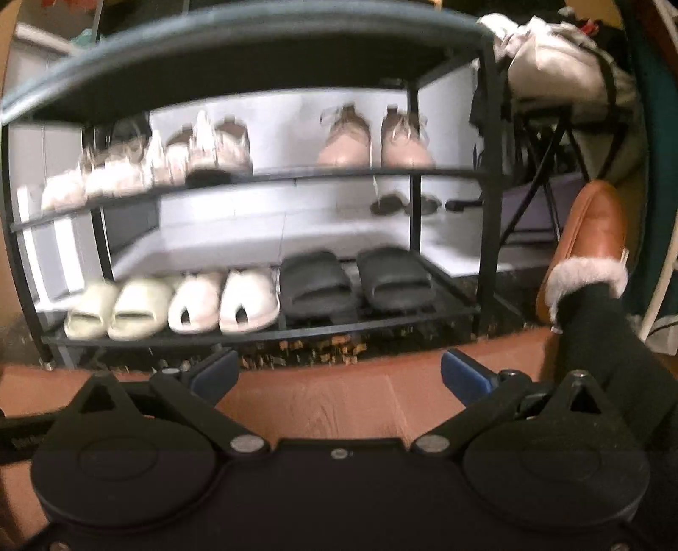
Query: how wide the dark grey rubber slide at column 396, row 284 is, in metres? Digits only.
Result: 0.107
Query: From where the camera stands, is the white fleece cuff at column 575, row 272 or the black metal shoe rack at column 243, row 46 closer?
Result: black metal shoe rack
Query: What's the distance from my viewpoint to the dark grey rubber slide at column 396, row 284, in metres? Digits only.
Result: 0.482
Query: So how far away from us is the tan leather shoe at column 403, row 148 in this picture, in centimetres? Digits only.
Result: 40.6
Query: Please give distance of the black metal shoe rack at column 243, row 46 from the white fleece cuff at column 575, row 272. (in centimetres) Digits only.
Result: 56.7
